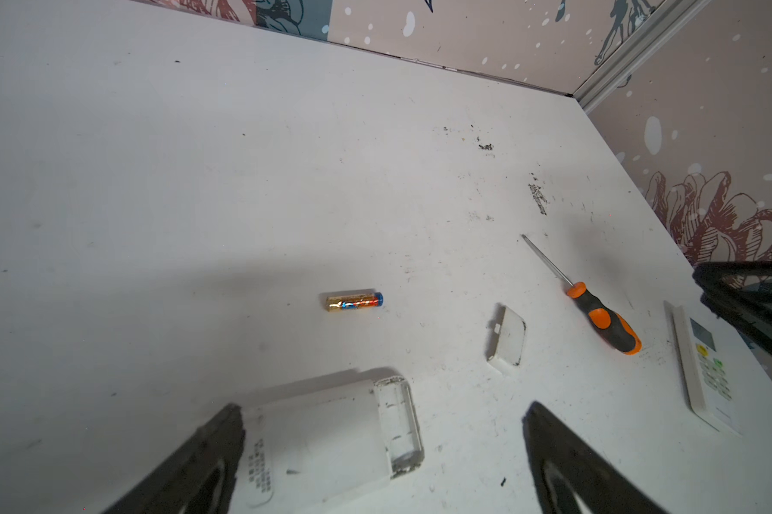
Compared with the spot now at the image centre, does the battery cover near (507,340) slip out of the picture later or earlier when the camera turns right?
A. earlier B. later
=> B. later
Which border of the image, left or right, is nearer to the battery cover near (507,340)?
A. right B. left
=> A. right
